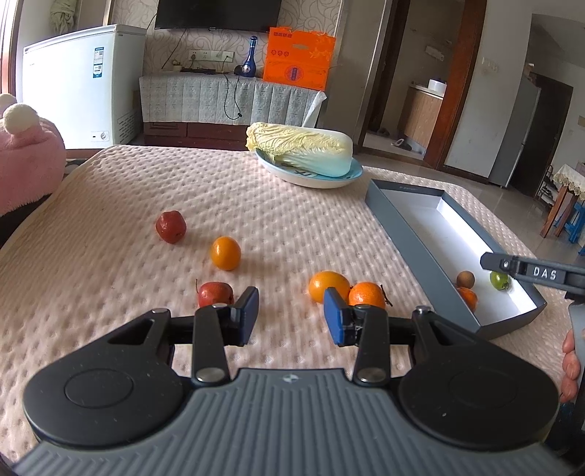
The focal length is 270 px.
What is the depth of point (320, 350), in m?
0.221
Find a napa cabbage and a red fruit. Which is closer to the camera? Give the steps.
Napa cabbage: at (300, 148), depth ≈ 47.9 cm
Red fruit: at (215, 293), depth ≈ 22.0 cm
Compare the depths: 22.0 < 47.9
Closer to the camera: red fruit
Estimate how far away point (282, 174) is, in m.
0.459
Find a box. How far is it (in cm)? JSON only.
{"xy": [409, 227], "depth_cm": 34.1}
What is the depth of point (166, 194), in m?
0.381
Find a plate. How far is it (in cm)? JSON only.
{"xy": [311, 179], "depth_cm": 44.8}
